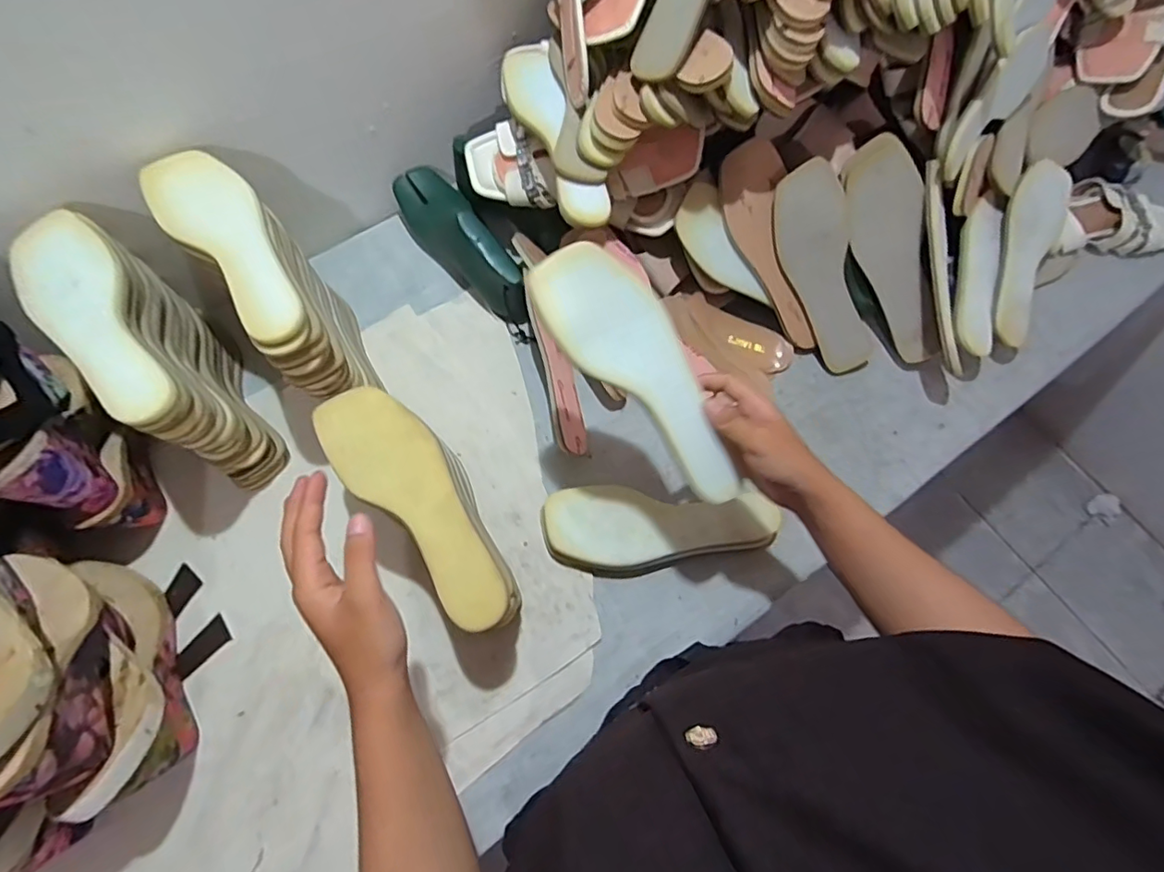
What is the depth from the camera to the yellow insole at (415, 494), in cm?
48.0
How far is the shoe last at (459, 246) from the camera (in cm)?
70.0
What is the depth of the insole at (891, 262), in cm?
65.3
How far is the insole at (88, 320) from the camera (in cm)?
48.0
